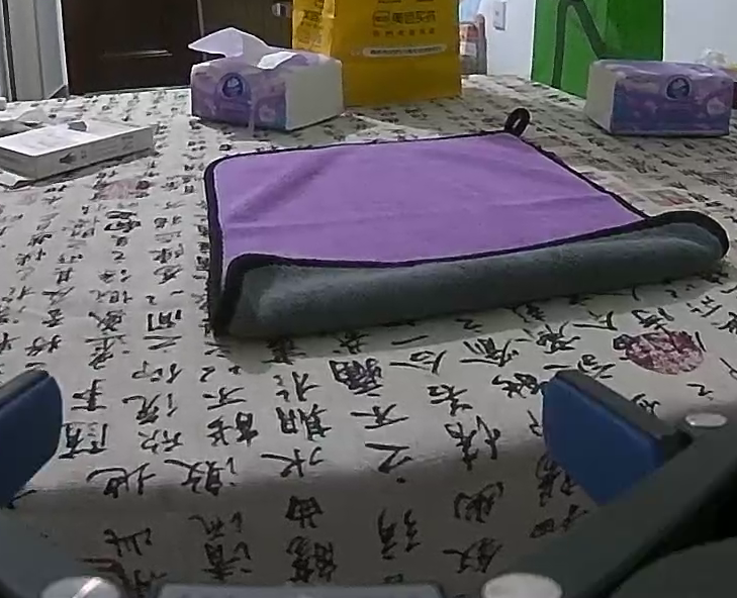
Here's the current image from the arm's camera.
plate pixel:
not in view
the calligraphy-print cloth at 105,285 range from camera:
40.3 centimeters
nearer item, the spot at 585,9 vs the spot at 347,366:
the spot at 347,366
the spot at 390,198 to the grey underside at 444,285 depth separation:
15.1 centimeters
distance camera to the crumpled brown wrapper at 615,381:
no crumpled brown wrapper in this image
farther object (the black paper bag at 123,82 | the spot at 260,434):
not found
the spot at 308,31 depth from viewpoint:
83.8 centimeters
